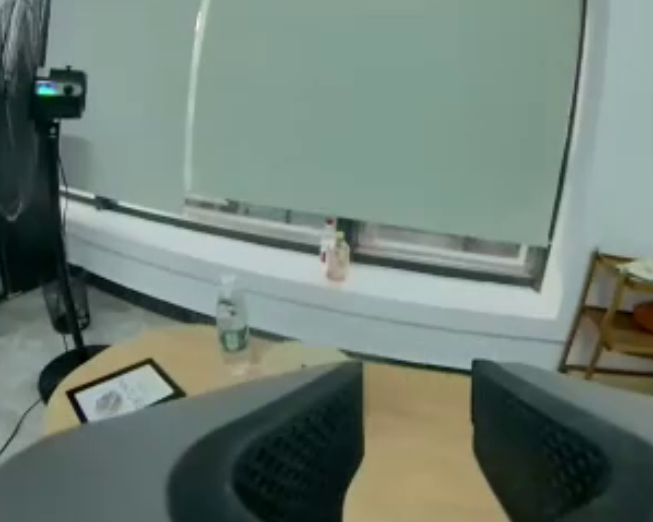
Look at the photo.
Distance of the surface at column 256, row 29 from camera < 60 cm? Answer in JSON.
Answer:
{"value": false}
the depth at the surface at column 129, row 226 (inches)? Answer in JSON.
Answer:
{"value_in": 78.8}
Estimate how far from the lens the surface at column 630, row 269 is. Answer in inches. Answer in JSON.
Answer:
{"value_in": 29.8}
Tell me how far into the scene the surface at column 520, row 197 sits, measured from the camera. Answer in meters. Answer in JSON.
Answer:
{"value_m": 1.213}
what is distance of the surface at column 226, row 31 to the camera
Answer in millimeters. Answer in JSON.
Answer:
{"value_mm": 1448}
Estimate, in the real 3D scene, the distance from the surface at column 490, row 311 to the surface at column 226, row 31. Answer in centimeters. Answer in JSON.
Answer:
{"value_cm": 180.4}
